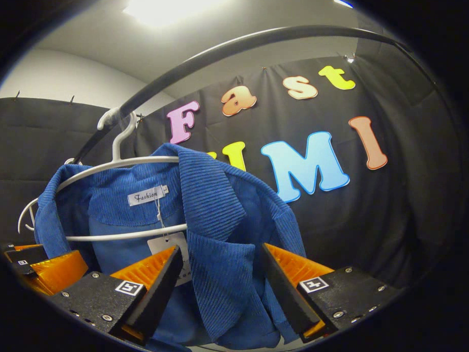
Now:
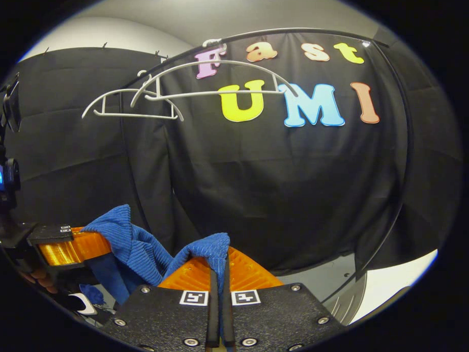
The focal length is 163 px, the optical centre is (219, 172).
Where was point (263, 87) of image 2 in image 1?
[244, 152]
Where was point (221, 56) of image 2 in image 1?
[194, 112]
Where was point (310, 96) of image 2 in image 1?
[303, 154]
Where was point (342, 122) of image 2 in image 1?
[346, 180]
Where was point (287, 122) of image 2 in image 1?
[278, 197]
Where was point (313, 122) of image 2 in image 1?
[310, 191]
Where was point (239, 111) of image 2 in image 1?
hidden
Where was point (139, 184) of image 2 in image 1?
hidden
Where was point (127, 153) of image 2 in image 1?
hidden
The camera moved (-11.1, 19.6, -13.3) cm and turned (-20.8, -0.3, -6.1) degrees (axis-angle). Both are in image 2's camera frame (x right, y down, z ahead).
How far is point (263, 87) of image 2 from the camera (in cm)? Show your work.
Match in image 1: (244, 152)
Lens distortion: too large to triangulate
Depth: about 82.8 cm
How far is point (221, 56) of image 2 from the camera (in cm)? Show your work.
Match in image 1: (194, 112)
Lens distortion: too large to triangulate
Depth: about 94.7 cm
